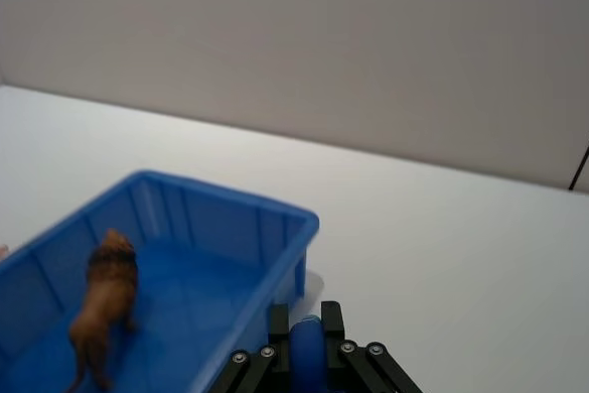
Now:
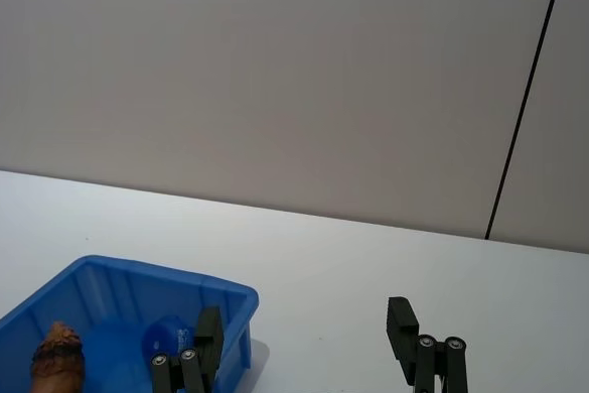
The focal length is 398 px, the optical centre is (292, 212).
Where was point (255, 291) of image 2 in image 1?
[316, 216]
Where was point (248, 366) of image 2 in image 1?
[301, 294]
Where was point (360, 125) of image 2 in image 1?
[441, 50]
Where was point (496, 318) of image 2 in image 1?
[579, 275]
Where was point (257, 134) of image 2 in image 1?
[321, 58]
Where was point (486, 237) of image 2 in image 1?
[571, 187]
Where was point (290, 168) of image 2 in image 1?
[354, 98]
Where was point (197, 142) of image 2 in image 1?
[257, 65]
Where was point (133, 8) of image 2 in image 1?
out of view
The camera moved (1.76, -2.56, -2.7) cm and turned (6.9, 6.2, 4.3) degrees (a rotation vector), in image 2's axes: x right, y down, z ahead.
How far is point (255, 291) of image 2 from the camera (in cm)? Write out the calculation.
In image 1: (316, 216)
Lens distortion: small
Without the rotation = (316, 216) rotated by (-6.9, -6.2, -4.3) degrees = (275, 264)
Disparity in y = 264 - 291 = -27 px
Pixels from centre = 264 - 212 = 52 px
Depth = (focal length · move down - pixels from centre · move ahead) / disparity = (398 · (-2.56) - 52 · (-2.7)) / (-27) = (-1018.88 - (-140.4)) / (-27) = -878.48 / (-27) = 32.5 cm
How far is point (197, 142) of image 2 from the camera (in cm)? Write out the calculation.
In image 1: (257, 65)
Lens distortion: small
Without the rotation = (257, 65) rotated by (-6.9, -6.2, -4.3) degrees = (206, 120)
Disparity in y = 120 - 142 = -22 px
Pixels from centre = 120 - 212 = -92 px
Depth = (focal length · move down - pixels from centre · move ahead) / disparity = (398 · (-2.56) - (-92) · (-2.7)) / (-22) = (-1018.88 - 248.4) / (-22) = -1267.28 / (-22) = 57.6 cm
